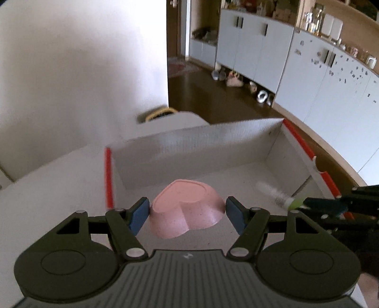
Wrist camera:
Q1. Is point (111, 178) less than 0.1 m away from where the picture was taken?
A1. No

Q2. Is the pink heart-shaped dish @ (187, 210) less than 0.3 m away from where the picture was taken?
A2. Yes

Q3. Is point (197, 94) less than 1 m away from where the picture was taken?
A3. No

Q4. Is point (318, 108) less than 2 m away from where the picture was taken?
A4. Yes

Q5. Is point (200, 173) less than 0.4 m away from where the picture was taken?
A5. Yes

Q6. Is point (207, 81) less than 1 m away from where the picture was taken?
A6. No

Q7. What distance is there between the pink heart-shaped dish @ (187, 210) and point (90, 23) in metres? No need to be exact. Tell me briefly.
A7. Straight line: 0.94 m.

